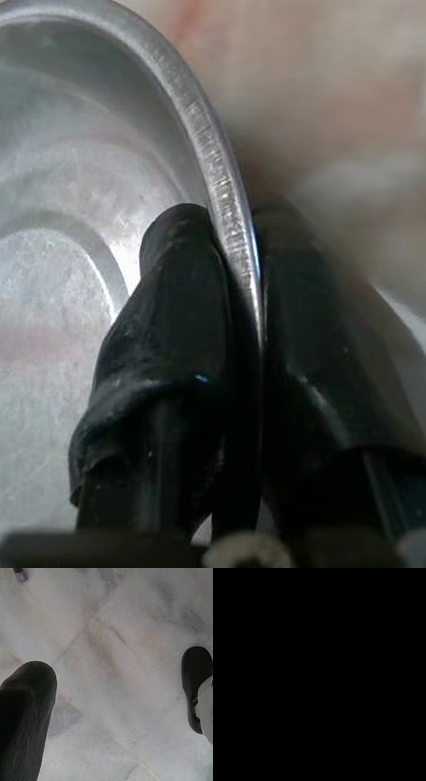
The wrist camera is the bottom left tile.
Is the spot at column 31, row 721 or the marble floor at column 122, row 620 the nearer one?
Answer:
The spot at column 31, row 721.
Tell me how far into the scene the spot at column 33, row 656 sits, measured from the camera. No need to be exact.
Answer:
About 0.66 meters.
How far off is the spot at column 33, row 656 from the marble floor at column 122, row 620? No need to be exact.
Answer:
About 0.23 meters.
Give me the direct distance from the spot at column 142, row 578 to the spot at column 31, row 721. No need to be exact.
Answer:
About 0.57 meters.
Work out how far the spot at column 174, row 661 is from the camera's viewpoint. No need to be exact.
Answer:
About 0.60 meters.
